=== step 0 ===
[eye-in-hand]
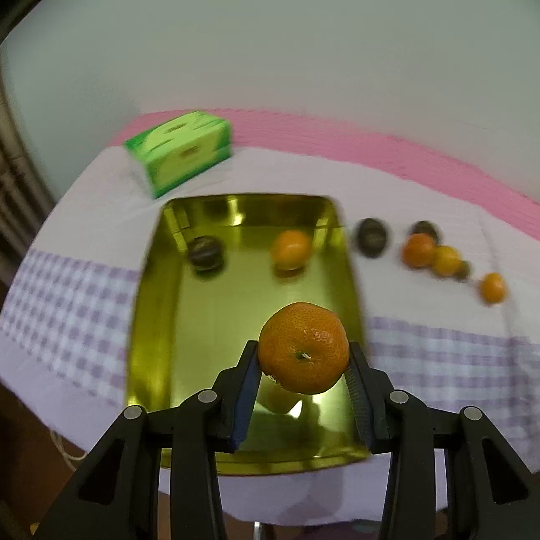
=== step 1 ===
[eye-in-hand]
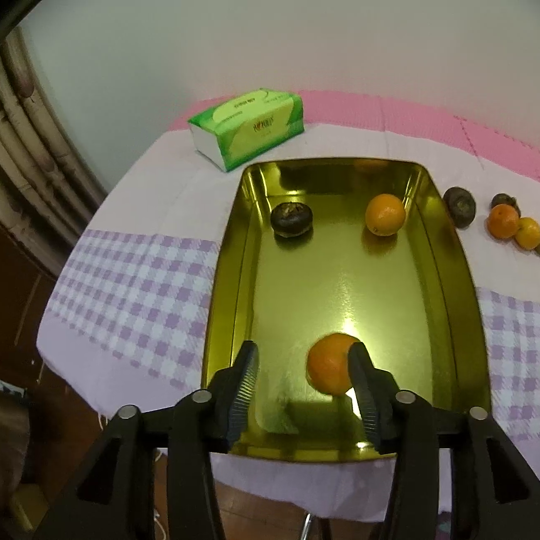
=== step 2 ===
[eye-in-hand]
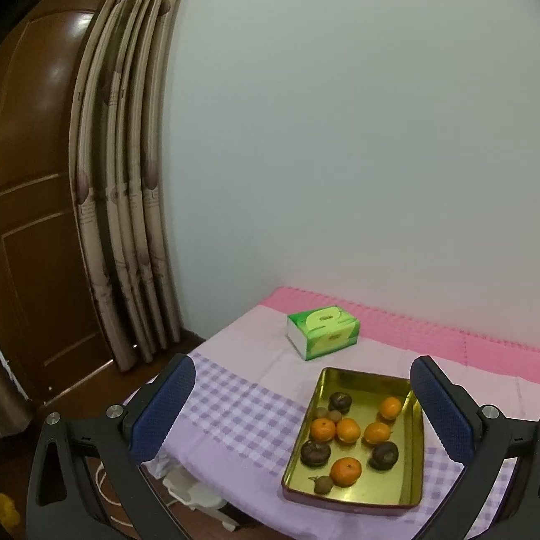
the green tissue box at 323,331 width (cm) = 10.3
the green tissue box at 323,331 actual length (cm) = 16.0
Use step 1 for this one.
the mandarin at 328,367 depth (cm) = 15.0
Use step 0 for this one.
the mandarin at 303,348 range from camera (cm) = 9.9
